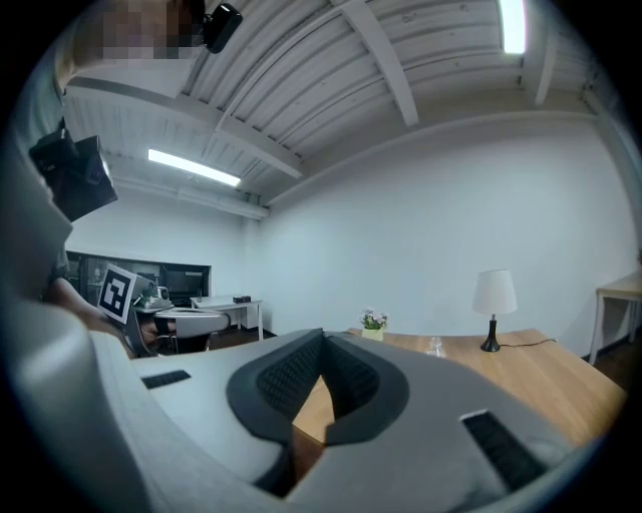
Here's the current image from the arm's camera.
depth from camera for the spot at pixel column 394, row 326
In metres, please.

1.11

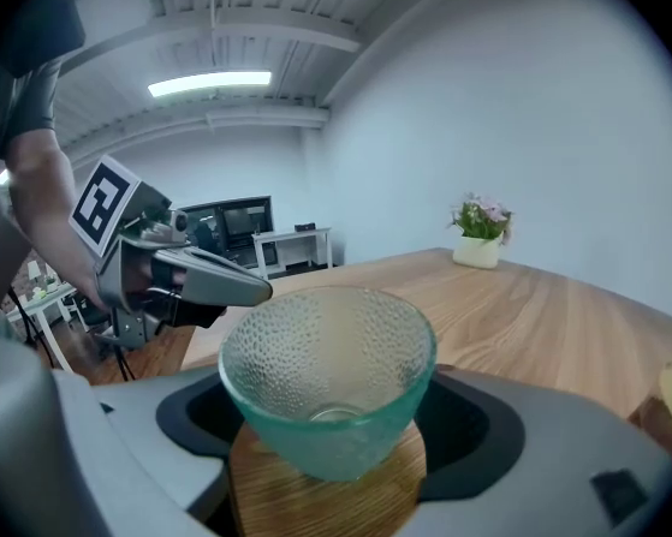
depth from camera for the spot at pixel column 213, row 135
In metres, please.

1.87

